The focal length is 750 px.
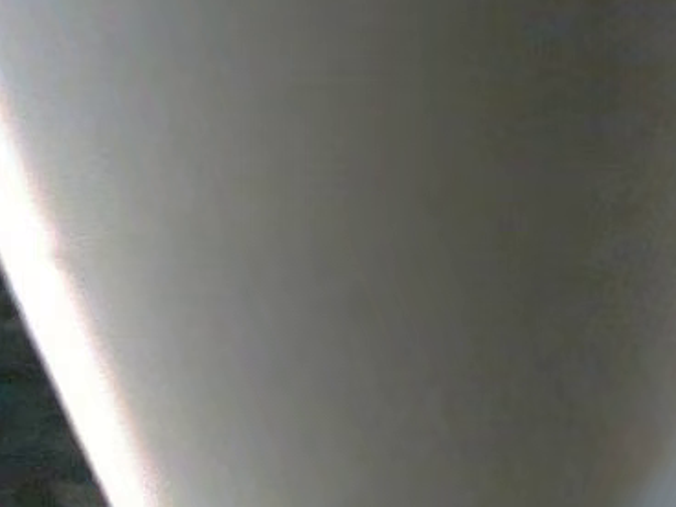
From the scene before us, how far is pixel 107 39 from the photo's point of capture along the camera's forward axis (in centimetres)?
3.9

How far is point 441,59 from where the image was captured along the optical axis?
0.034 m

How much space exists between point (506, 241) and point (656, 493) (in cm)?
2.2

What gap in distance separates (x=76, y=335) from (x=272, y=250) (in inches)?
0.71

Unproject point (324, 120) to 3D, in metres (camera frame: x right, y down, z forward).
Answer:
(-0.001, -0.006, 0.037)

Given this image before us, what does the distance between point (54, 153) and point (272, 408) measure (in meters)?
0.019

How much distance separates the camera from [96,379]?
0.051 metres

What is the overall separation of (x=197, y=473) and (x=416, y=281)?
0.022 m

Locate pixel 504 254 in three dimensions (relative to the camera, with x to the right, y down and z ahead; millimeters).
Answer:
(8, 0, 38)

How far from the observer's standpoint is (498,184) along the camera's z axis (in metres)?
0.036

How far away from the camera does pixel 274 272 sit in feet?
0.132

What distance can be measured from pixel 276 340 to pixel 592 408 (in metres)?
0.019

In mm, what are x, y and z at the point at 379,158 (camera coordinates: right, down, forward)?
(2, -5, 37)

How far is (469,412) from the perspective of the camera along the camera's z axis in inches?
1.65

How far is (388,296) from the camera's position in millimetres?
39

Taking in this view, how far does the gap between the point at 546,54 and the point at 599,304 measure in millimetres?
14

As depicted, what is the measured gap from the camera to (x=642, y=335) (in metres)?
0.041

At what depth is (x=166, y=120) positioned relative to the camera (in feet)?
0.129
